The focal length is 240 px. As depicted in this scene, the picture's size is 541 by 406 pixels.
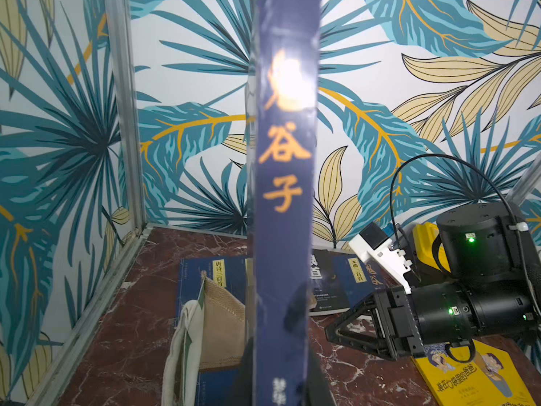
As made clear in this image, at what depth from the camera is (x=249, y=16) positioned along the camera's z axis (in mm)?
550

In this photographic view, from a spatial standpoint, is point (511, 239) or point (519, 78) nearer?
point (511, 239)

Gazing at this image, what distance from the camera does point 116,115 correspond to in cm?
59.5

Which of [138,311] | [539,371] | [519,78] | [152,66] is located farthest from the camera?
[539,371]

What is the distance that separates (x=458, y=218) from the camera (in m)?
0.249

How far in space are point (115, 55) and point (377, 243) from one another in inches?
25.04

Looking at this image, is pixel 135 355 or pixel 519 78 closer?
pixel 135 355

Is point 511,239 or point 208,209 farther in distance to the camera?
point 208,209

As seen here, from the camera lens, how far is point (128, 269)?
628mm

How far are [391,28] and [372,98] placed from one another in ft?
0.476

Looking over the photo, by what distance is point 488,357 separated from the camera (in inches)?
24.35

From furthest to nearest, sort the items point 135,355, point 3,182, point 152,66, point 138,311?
point 152,66
point 138,311
point 135,355
point 3,182

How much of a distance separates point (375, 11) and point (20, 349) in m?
0.916

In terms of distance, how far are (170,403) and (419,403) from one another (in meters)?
0.539

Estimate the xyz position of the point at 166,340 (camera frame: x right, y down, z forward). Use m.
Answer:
(-0.215, 0.268, 0.511)

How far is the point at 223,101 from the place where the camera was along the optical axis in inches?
24.87

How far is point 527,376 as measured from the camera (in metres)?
0.618

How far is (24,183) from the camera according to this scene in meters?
0.367

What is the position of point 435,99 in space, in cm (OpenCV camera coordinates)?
(45.1, -26.4, 65.8)

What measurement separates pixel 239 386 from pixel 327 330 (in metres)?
0.259

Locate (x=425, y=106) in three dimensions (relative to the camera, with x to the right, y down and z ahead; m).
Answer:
(0.431, -0.249, 0.665)

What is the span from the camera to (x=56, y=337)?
489 mm

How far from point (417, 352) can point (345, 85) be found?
58.1cm
